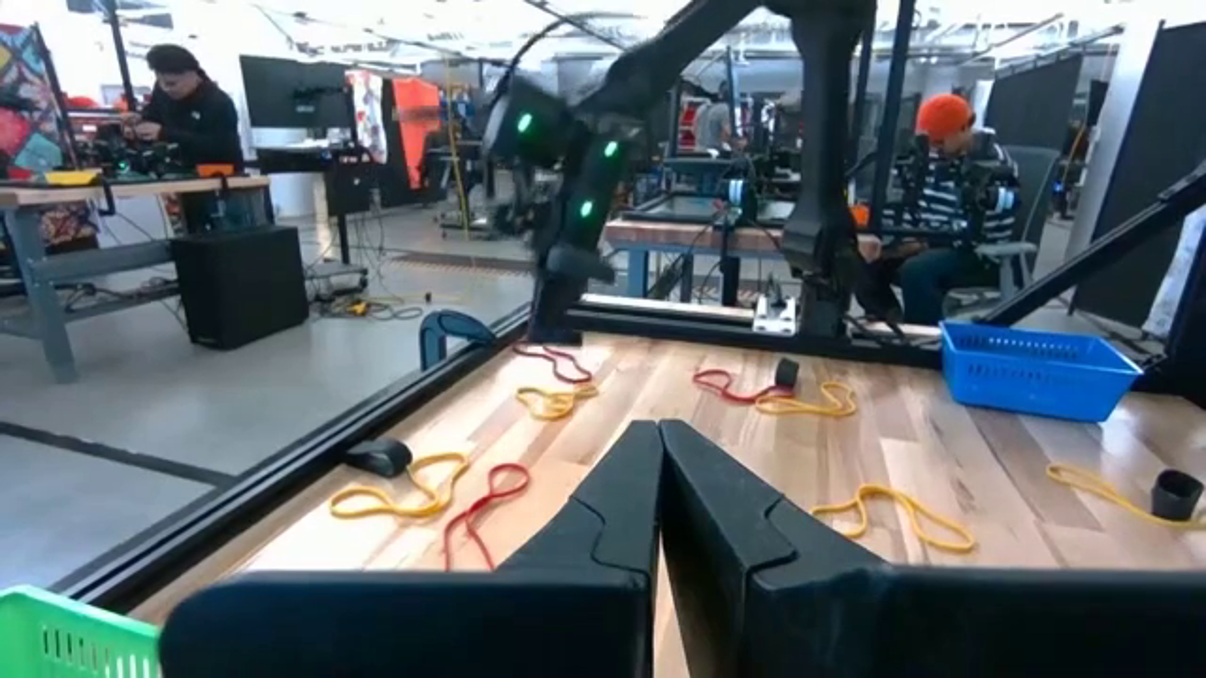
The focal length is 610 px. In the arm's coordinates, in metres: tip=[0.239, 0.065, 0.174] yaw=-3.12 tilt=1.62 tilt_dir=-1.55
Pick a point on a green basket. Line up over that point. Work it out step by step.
Green basket: at (65, 639)
Where the gripper would land: below the image
Error right in the image ≈ -0.233 m
Error up in the image ≈ 0.101 m
Image right, in the arm's axes = (cos(yaw), sin(yaw)) = (cos(-3.12), sin(-3.12)) = (-1.000, -0.022)
Image up, in the arm's axes = (-sin(yaw), cos(yaw)) = (0.022, -1.000)
Move = error right × image right + error up × image up = -0.233 × (-1.000, -0.022) + 0.101 × (0.022, -1.000) = (0.235, -0.096) m
New position = tip + move = (0.239, 0.065) + (0.235, -0.096) = (0.474, -0.031) m
Distance to move = √(0.235² + (-0.096)²) = 0.254 m
Lined up to begin with (within 0.02 m)? 0.254 ≥ 0.02, so no
